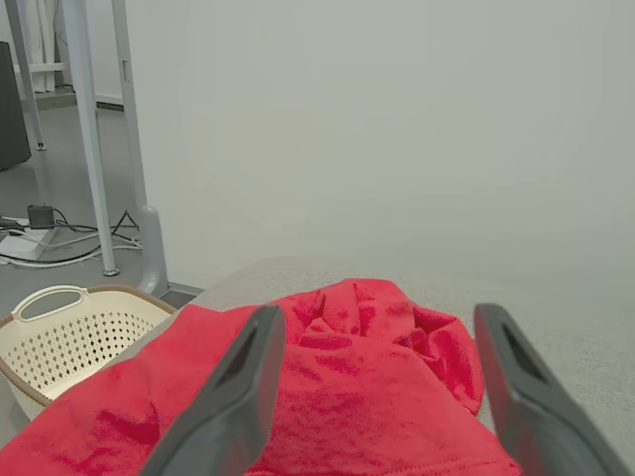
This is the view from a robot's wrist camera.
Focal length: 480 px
Of the garment at (352, 409) and the surface at (569, 167), the one farther from the camera is the surface at (569, 167).
The distance from the camera to the surface at (175, 121) is 89 centimeters.
In this image, the depth of the surface at (19, 256) is roughly 124 centimeters.
